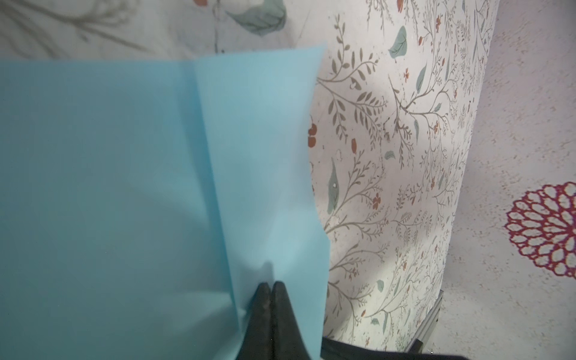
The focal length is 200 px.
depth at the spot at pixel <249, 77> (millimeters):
77
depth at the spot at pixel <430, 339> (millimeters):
493
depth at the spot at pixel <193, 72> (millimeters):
64
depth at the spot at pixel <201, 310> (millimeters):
79
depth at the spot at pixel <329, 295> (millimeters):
141
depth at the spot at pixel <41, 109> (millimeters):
45
